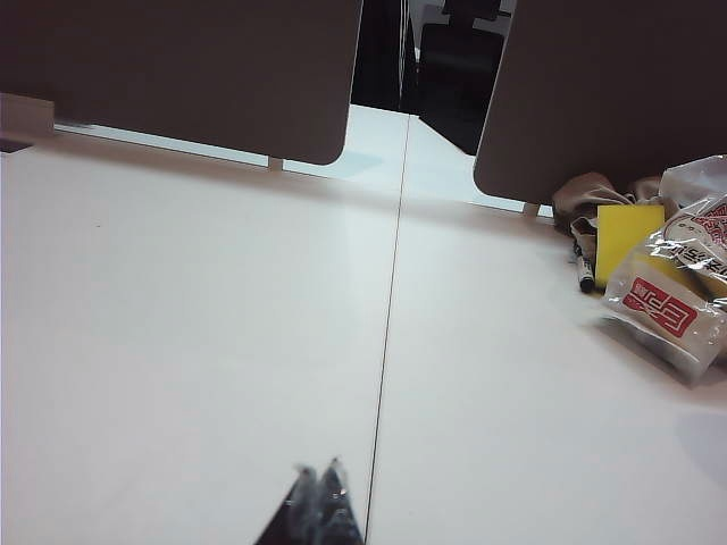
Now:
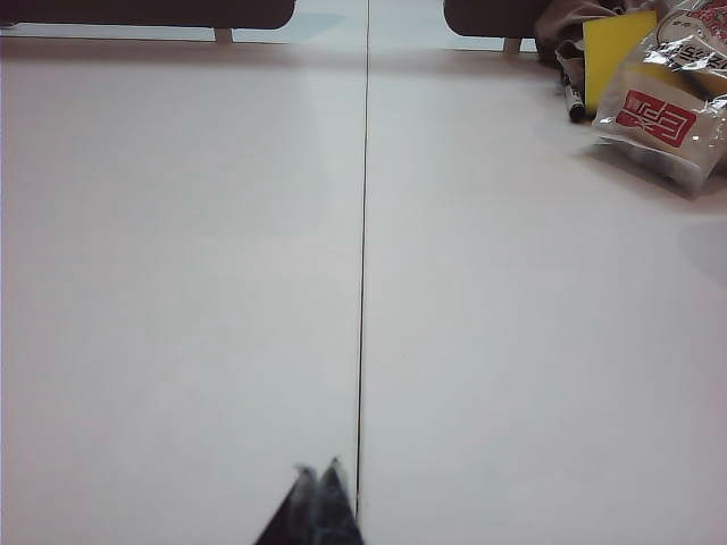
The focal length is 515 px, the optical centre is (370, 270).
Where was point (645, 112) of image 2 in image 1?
[650, 301]
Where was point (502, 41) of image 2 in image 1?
[522, 204]
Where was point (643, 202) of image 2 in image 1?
[645, 384]
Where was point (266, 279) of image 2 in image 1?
[287, 411]
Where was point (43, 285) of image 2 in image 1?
[82, 386]
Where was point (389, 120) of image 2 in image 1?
[414, 266]
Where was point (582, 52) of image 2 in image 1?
[595, 230]
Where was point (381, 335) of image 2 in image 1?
[389, 488]
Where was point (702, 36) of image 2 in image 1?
[704, 241]
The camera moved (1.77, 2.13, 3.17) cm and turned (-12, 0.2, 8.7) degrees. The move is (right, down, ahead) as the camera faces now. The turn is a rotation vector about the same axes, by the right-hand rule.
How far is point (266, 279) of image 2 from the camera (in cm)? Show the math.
In image 1: (287, 411)
Lens distortion: small
Corrected for the turn = (287, 411) rotated by (12, -0.2, -8.7) degrees = (302, 311)
Shift in x = 302 − 266 = 36 px
Pixels from centre = 302 − 370 = -68 px
Depth = (focal length × move right − pixels from centre × move ahead) / shift = (515 × 1.77 − (-68) × 3.17) / 36 = (911.55 − (-215.56)) / 36 = 1127.11 / 36 = 31.3 cm
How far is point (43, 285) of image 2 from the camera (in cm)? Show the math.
In image 1: (82, 386)
Lens distortion: small
Corrected for the turn = (82, 386) rotated by (12, -0.2, -8.7) degrees = (101, 317)
Shift in x = 101 − 43 = 58 px
Pixels from centre = 101 − 370 = -269 px
Depth = (focal length × move right − pixels from centre × move ahead) / shift = (515 × 1.77 − (-269) × 3.17) / 58 = (911.55 − (-852.73)) / 58 = 1764.28 / 58 = 30.4 cm
